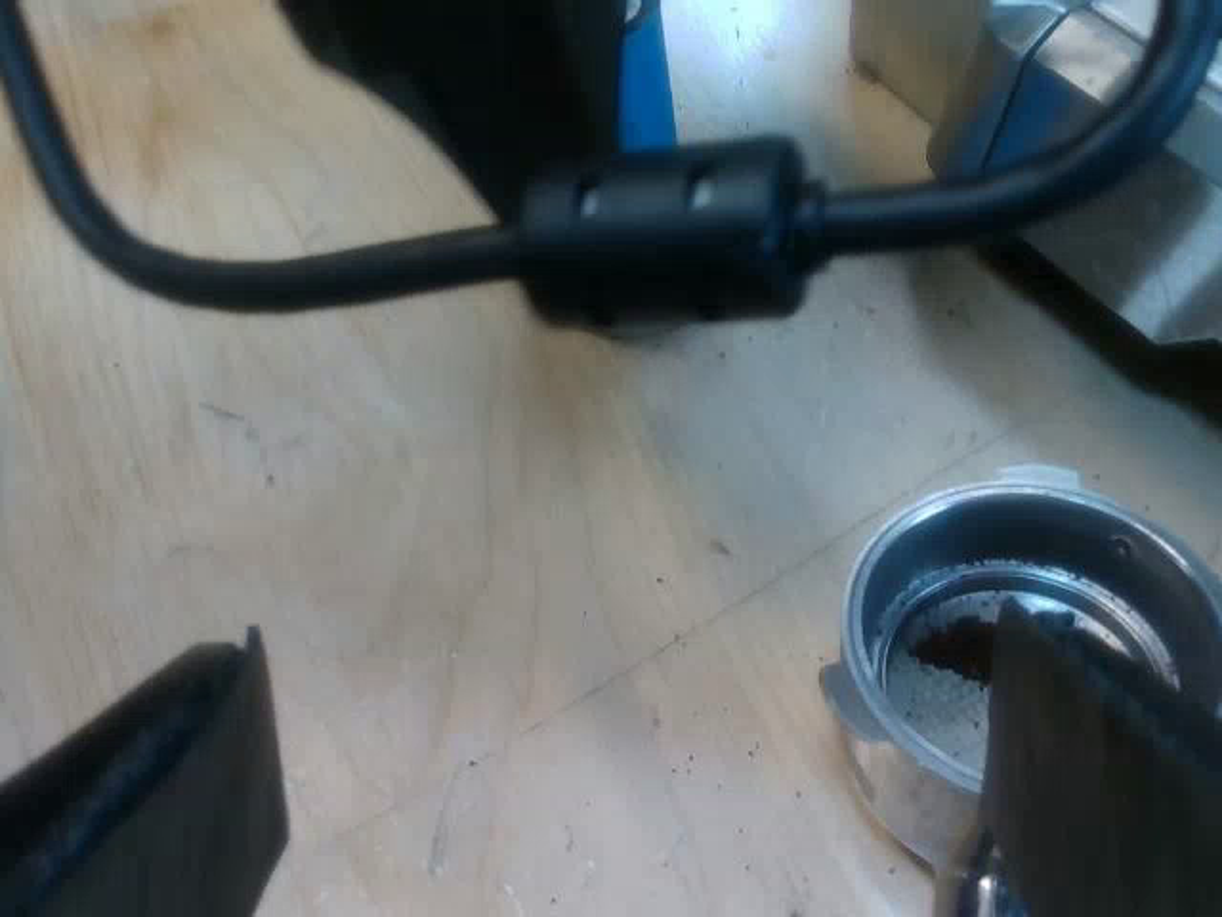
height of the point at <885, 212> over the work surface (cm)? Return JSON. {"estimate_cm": 12.3}
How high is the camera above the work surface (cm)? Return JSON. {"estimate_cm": 20.1}
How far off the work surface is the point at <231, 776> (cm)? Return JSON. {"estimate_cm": 11.5}
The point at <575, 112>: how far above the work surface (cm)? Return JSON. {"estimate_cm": 8.3}
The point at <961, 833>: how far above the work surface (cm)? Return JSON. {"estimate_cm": 2.8}
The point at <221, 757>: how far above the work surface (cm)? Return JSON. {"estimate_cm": 11.8}
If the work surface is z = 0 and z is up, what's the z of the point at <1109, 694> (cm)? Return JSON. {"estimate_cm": 11.6}
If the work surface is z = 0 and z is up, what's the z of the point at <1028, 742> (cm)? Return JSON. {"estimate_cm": 10.2}
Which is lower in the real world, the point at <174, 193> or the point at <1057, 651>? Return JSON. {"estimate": "point at <174, 193>"}
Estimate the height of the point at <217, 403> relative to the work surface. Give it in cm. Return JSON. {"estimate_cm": 0.0}
